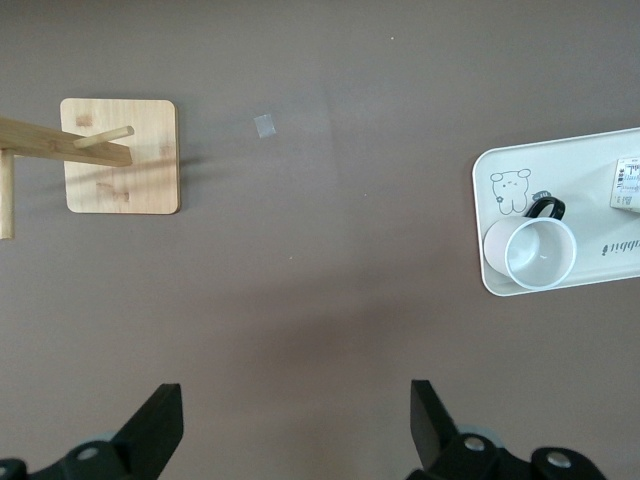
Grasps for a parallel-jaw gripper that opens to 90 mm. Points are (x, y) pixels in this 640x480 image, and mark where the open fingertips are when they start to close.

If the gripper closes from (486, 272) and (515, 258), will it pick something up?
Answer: Yes

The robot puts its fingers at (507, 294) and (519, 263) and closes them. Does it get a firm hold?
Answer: Yes

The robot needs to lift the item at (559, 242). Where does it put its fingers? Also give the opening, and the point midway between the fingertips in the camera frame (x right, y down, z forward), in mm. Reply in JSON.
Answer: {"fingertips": [[542, 255], [547, 298]], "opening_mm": 63, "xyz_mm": [307, 46, 533]}

